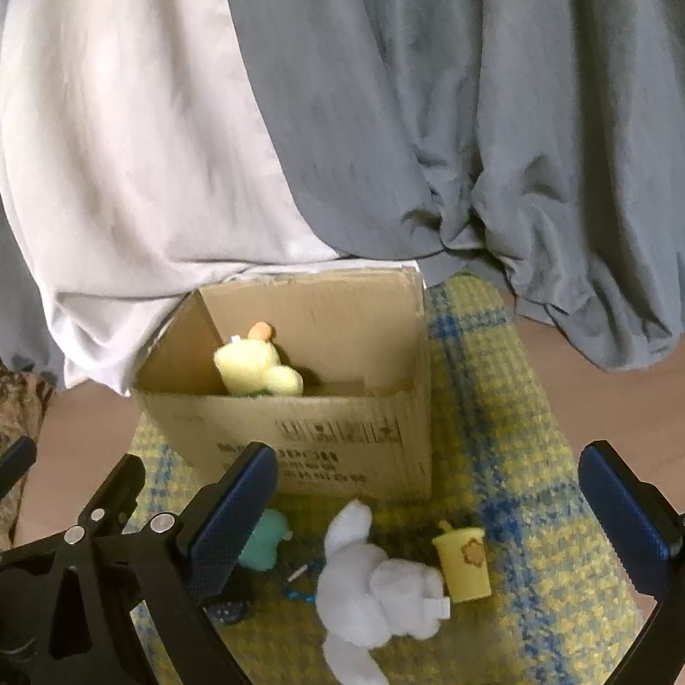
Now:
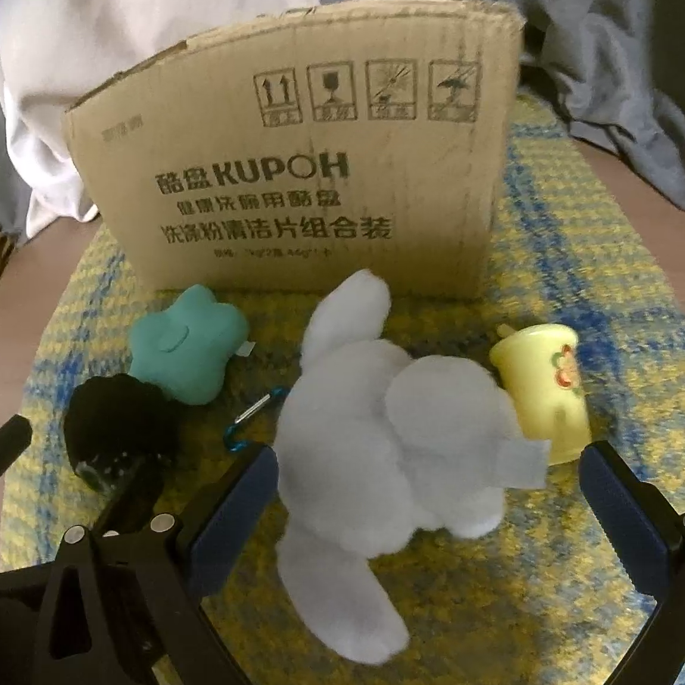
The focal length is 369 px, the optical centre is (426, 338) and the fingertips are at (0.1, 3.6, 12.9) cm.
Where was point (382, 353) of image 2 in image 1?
[367, 554]
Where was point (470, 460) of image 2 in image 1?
[412, 609]
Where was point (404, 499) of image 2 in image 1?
[384, 625]
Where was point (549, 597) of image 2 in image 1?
[473, 670]
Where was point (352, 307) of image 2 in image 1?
[350, 524]
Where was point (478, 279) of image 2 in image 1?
[426, 492]
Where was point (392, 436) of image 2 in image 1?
[375, 598]
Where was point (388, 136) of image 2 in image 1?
[357, 448]
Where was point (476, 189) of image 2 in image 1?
[411, 465]
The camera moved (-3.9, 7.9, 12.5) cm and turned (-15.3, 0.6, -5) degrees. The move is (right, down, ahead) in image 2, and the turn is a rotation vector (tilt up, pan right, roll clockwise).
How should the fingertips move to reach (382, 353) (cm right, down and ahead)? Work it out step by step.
Match in image 1: (367, 554)
Lens distortion: too large to triangulate
Depth ≈ 13.0 cm
Right of the camera = (x - centre x) · depth / focal length = (382 - 426) · 13.0 / 369 = -1.6 cm
Down from the camera = (y - centre y) · depth / focal length = (353 - 338) · 13.0 / 369 = 0.5 cm
Offset = (right, down, depth) - fingertips = (-1.6, 0.5, 13.0) - (0.1, 3.6, 12.9) = (-1.7, -3.1, 0.1) cm
If I closed now, would that point be between the fingertips? no
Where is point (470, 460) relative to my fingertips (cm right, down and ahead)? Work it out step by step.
Match in image 1: (412, 609)
Lens distortion: too large to triangulate
Depth ≈ 11.3 cm
Right of the camera ≈ 1.4 cm
Down from the camera ≈ 3.9 cm
Offset = (right, down, depth) - fingertips = (1.4, 3.9, 11.3) - (0.1, 3.6, 12.9) = (1.3, 0.3, -1.6) cm
If I closed now, would that point be between the fingertips? yes
